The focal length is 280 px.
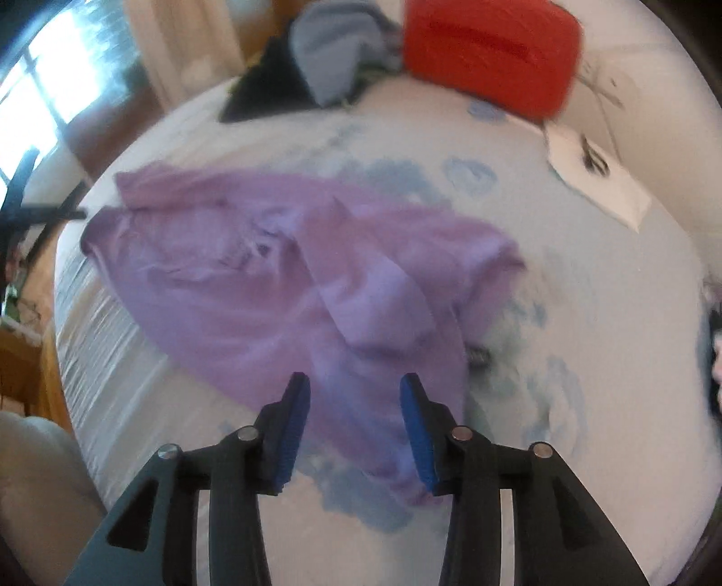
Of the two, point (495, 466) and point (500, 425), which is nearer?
point (495, 466)

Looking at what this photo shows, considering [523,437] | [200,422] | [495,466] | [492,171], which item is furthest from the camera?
[492,171]

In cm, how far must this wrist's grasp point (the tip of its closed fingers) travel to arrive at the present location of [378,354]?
4.2

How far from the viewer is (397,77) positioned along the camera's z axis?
39.1 centimetres

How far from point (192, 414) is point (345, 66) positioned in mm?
483

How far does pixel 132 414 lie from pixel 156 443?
46 millimetres

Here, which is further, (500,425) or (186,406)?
(186,406)

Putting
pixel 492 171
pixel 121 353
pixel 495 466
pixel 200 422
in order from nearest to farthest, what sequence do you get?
pixel 495 466
pixel 200 422
pixel 121 353
pixel 492 171

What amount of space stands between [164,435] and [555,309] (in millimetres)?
347

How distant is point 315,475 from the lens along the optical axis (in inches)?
6.20

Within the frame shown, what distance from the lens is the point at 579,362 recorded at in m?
0.165

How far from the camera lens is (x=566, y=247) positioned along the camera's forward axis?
0.707ft

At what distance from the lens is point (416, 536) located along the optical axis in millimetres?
129

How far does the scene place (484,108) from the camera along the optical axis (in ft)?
1.130

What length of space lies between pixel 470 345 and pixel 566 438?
10.7 cm

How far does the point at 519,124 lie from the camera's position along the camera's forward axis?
0.333 metres

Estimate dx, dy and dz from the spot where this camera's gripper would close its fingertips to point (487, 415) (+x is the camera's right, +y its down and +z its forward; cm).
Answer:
(8.6, 3.7, 3.2)

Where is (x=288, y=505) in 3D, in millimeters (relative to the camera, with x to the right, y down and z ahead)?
(-46, 135, 148)

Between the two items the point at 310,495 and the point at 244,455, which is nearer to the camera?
the point at 244,455

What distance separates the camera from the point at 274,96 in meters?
0.325

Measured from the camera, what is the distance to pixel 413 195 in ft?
0.861

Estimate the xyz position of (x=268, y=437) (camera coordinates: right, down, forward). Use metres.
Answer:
(-0.026, 0.040, 0.074)

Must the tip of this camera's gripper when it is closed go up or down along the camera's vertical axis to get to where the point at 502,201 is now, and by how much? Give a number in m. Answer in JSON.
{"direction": "up", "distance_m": 0.146}

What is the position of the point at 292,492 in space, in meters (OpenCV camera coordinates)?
(-0.043, 0.126, 0.153)

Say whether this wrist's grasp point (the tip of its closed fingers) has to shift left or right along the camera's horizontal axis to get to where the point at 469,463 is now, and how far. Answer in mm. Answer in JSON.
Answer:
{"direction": "right", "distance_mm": 29}

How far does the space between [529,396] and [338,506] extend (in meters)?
0.150

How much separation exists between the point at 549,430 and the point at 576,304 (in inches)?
4.41
